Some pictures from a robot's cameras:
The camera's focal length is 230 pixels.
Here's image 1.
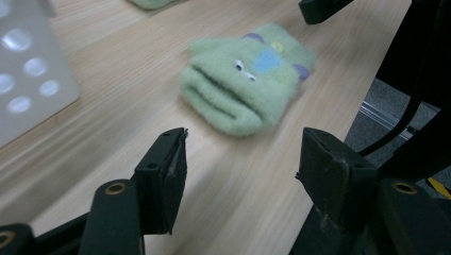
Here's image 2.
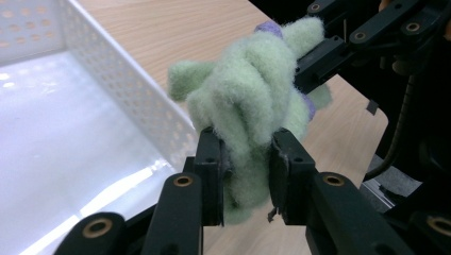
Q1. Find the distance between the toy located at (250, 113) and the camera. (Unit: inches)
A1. 3.2in

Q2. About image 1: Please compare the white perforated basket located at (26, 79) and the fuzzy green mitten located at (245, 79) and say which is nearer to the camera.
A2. the white perforated basket

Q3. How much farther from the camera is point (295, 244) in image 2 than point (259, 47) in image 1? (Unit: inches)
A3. 3.7in

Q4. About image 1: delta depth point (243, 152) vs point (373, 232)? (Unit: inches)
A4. 3.3in

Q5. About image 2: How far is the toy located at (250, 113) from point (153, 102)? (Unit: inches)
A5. 6.5in

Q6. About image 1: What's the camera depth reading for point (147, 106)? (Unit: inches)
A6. 6.0in

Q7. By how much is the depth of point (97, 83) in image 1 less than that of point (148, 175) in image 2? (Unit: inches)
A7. 3.8in

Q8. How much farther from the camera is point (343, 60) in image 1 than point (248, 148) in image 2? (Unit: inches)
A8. 5.2in

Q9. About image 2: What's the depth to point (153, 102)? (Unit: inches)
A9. 8.8in

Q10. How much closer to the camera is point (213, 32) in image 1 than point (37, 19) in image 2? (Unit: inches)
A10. 2.2in

